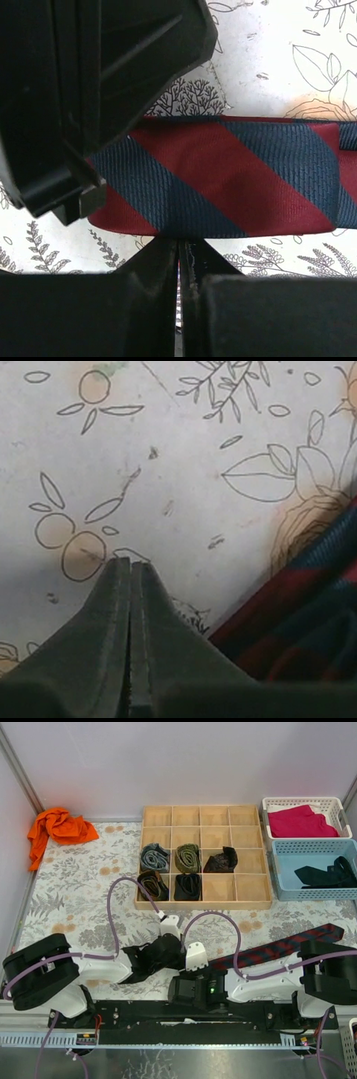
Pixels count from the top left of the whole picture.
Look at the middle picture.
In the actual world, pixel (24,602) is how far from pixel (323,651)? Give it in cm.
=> 7.5 cm
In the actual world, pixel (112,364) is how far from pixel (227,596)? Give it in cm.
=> 7.2 cm
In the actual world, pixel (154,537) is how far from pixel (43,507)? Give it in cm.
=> 3.1 cm
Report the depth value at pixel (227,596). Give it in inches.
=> 6.7 in
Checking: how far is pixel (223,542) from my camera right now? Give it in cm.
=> 16.8 cm
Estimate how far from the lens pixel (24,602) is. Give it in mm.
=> 142 mm
